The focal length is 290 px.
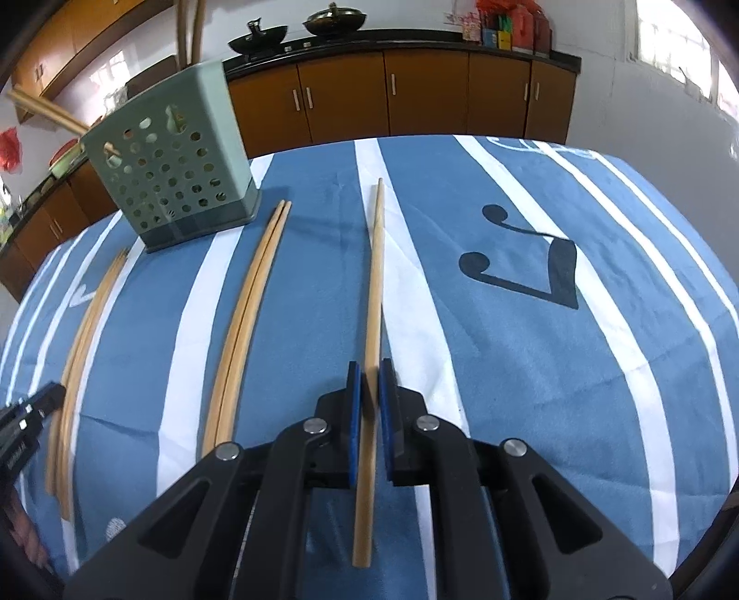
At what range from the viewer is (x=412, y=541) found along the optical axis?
0.270 feet

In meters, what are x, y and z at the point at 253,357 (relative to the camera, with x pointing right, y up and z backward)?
(-0.062, -0.030, -0.142)

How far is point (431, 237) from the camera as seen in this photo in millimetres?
189

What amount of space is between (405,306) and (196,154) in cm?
18.8

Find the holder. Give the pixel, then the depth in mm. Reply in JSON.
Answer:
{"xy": [170, 161], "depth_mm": 160}

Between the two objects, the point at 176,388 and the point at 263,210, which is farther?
the point at 263,210

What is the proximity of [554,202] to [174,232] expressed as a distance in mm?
356

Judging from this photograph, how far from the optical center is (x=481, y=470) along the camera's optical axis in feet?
0.204

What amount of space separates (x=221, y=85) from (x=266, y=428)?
23.6 cm

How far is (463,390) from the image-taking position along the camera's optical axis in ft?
0.401

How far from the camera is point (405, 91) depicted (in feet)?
3.432

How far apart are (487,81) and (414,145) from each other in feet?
4.174

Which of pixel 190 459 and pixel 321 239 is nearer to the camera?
pixel 190 459

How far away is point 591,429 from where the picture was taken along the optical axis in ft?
0.320

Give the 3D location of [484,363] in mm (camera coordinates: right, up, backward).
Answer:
(57, -31, -129)

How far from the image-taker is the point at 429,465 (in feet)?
0.210

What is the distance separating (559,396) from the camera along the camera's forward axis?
0.368 feet

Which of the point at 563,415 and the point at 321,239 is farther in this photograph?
the point at 321,239
